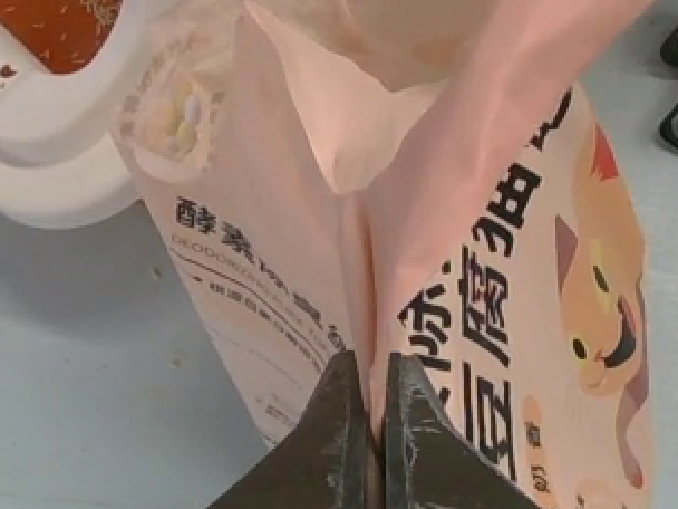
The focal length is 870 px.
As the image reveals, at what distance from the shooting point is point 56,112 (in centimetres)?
33.0

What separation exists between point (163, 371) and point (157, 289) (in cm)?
4.2

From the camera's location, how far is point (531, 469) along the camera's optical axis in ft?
0.712

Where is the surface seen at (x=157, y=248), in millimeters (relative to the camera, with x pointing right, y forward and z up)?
(-91, 447, 3)

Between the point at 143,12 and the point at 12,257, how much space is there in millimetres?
201

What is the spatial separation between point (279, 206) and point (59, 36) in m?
0.362

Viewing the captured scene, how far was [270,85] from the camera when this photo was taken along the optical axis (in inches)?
6.66

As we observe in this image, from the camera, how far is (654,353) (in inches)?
14.92

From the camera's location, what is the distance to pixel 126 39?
1.054ft

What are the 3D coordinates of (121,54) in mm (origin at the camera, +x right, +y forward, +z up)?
(-79, 323, 73)

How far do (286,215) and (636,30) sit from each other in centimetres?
31.1

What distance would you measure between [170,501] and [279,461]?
336 mm

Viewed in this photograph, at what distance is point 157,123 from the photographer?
217mm

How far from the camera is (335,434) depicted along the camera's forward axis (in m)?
0.105

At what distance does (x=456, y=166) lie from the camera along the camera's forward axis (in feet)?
0.389

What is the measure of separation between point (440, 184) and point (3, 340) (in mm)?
386

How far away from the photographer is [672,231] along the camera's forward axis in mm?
390

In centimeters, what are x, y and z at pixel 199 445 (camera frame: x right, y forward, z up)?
(-6.5, 41.6, -9.0)
